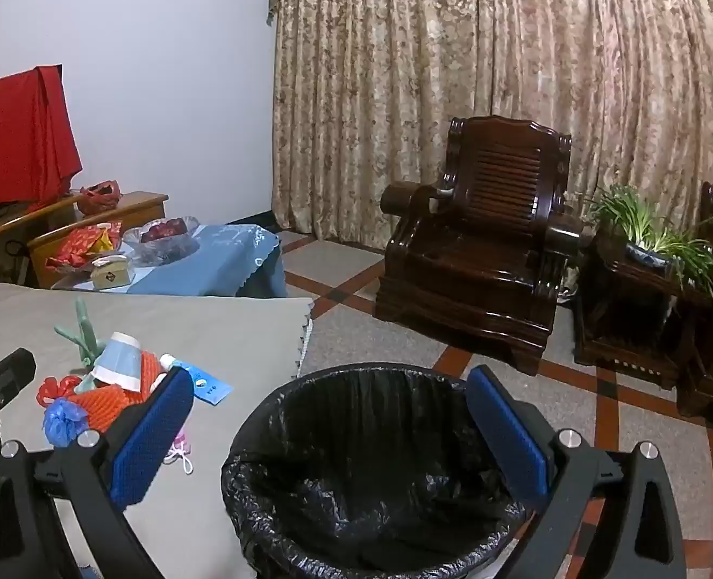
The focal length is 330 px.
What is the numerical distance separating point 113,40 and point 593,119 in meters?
2.81

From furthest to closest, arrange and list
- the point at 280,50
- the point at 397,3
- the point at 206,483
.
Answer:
1. the point at 280,50
2. the point at 397,3
3. the point at 206,483

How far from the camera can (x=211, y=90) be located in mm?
1889

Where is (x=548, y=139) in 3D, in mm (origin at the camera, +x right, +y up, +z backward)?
(1020, 763, -1380)

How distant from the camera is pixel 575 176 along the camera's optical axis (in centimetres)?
147.0

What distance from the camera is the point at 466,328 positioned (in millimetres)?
1287

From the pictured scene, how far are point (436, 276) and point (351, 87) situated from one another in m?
1.57

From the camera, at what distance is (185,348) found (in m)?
0.54

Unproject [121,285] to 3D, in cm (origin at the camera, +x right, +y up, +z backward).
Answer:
(-63.2, 0.7, -72.7)

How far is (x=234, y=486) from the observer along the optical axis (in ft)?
0.88

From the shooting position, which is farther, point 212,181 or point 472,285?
point 212,181

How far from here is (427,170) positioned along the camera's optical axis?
201.9 cm

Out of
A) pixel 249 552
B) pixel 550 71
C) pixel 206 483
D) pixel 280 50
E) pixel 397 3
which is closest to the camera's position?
pixel 249 552

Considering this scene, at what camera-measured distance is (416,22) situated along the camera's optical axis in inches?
62.91

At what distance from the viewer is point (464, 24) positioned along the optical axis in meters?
1.41

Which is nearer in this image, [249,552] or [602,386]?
[249,552]

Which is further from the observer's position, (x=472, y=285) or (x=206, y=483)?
(x=472, y=285)

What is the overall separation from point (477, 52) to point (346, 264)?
1.60 m

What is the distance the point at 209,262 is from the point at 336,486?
717mm

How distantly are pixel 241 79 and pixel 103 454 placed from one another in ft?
8.96

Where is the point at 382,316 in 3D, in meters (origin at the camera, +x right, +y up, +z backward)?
(0.124, -0.130, -1.566)

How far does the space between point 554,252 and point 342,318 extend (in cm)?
98.4

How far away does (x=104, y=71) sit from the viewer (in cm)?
117.7
